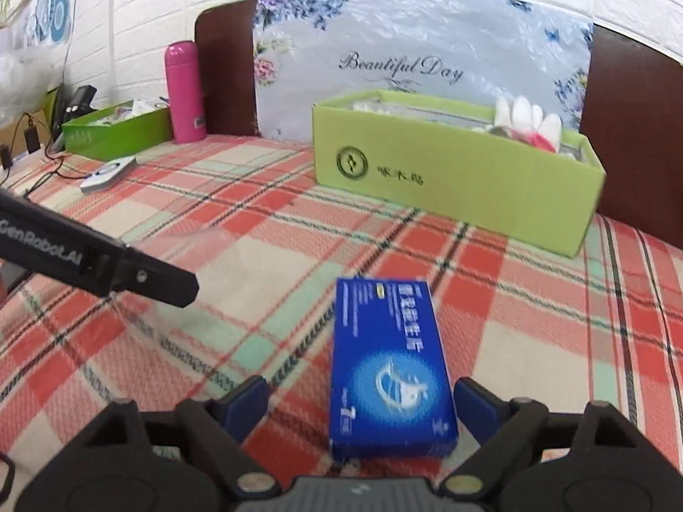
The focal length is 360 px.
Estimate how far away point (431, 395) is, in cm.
15.5
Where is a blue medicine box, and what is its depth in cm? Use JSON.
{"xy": [391, 404], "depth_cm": 15.1}
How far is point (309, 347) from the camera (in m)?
0.198
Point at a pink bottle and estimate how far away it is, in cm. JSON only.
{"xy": [182, 62], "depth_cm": 45.4}
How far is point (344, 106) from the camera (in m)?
0.361
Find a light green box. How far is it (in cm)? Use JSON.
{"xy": [513, 189], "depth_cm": 27.1}
